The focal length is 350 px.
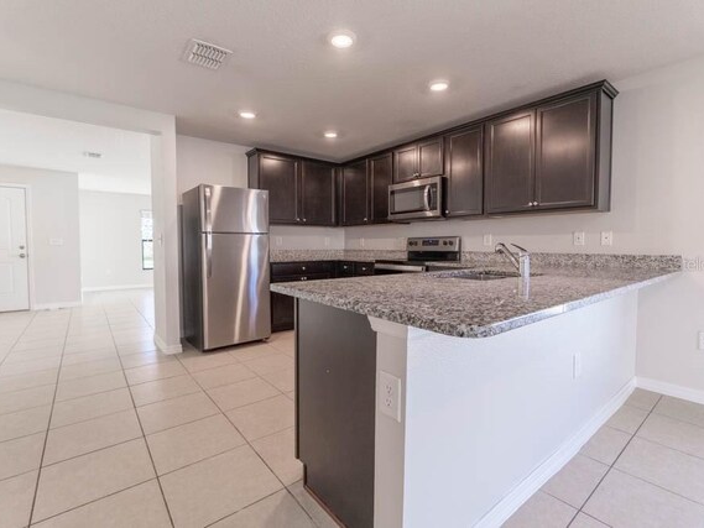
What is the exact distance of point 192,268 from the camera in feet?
11.8

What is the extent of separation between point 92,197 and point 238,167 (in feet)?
18.4

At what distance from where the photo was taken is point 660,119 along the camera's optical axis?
2.45m

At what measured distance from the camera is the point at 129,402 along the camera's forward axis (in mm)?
2407

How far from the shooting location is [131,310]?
5.73m

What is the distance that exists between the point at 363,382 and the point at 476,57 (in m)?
2.22

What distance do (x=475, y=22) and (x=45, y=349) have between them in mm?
4792

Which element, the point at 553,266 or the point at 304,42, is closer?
the point at 304,42

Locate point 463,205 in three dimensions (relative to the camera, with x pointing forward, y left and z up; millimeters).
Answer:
(3324, -1068, 557)

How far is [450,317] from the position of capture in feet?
2.69

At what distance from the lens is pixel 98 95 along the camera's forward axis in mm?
2854

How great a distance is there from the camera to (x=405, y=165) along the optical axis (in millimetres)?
3899

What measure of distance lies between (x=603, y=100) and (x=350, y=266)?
9.89ft

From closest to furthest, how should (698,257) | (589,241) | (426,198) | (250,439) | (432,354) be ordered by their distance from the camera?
(432,354)
(250,439)
(698,257)
(589,241)
(426,198)

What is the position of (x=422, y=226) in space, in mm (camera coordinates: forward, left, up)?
(4182, -851, 447)

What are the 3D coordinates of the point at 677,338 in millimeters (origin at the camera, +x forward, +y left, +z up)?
(2464, -2316, -529)

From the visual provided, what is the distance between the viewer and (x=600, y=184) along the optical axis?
2.50 meters

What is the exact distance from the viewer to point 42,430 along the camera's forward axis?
2.03 meters

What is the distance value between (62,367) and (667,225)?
497cm

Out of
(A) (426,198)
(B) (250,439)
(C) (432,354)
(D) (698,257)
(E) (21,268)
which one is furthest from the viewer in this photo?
(E) (21,268)

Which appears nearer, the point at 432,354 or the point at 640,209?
the point at 432,354

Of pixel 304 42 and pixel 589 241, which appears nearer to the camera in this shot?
pixel 304 42

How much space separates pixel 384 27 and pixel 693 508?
8.87 feet
